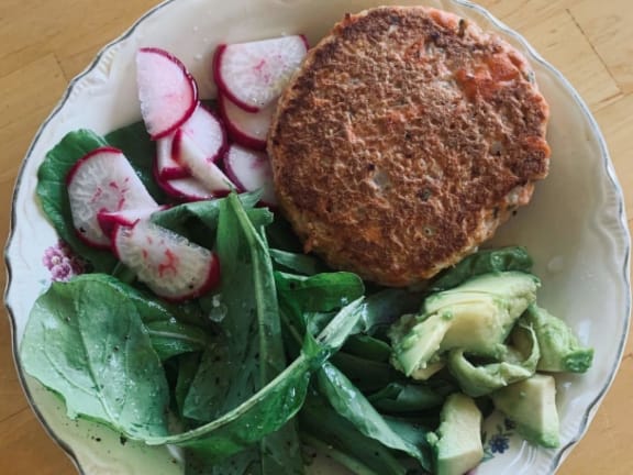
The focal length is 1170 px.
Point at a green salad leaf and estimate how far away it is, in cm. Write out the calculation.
Position in the image: (97, 355)
Edge pixels: (46, 291), (158, 434)
Size in the image = sqrt((158 - 46)^2 + (434 - 291)^2) = 182 px
Real size: about 6.0 cm
Depth = focal length * real size / size in the image = 1170 * 6.0 / 182 = 38.6 cm
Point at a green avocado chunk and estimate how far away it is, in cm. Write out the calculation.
Position in the image: (463, 320)
Edge pixels: (391, 355), (539, 283)
Size in the image = sqrt((539 - 391)^2 + (355 - 283)^2) = 165 px
Real size: about 5.6 cm
Depth = focal length * real size / size in the image = 1170 * 5.6 / 165 = 39.7 cm
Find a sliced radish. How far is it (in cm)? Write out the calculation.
Position in the image: (166, 261)
Edge pixels: (113, 234), (214, 285)
Size in the image = sqrt((214 - 113)^2 + (285 - 234)^2) = 113 px
Real size: about 4.0 cm
Depth = focal length * real size / size in the image = 1170 * 4.0 / 113 = 41.4 cm
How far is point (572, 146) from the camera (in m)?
0.435
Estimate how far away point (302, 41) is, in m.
0.444
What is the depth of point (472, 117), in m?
0.421
